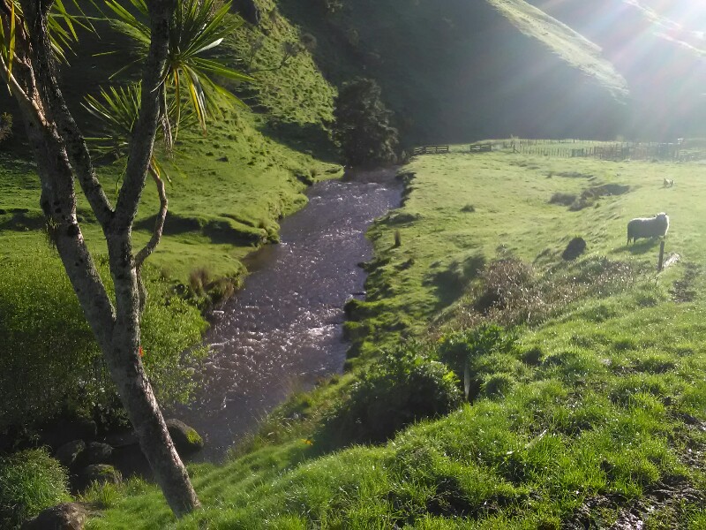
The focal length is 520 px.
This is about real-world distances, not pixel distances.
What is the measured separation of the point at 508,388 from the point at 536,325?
21.2 feet

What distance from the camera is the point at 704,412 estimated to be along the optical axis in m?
10.2

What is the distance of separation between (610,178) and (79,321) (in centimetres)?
5987

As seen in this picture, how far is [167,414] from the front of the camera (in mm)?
25625

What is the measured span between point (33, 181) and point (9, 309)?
3454cm

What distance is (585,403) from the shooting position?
10.8 metres

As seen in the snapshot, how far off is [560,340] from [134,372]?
11.3m

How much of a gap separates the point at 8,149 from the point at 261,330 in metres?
39.1

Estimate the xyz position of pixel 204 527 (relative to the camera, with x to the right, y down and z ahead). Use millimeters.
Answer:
(-2741, 4839, 9555)

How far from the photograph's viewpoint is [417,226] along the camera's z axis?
51156mm

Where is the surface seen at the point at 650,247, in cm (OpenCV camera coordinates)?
(1431, -83, 2491)

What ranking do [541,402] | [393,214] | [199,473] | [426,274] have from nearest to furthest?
1. [541,402]
2. [199,473]
3. [426,274]
4. [393,214]

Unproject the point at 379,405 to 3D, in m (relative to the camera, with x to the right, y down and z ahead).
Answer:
(0.71, 3.86, 14.23)

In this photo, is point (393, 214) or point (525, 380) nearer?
point (525, 380)

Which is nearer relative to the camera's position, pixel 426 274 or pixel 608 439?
pixel 608 439

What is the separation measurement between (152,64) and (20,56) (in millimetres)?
2773

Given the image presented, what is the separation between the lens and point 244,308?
36.7 m

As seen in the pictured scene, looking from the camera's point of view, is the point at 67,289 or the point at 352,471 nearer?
the point at 352,471

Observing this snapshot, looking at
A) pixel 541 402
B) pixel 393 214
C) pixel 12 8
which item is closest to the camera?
pixel 12 8

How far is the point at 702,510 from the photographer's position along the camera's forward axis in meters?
7.79

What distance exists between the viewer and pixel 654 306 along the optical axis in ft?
55.3

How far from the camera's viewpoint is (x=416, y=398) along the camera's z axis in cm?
1366

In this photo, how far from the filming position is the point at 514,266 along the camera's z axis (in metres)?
29.7
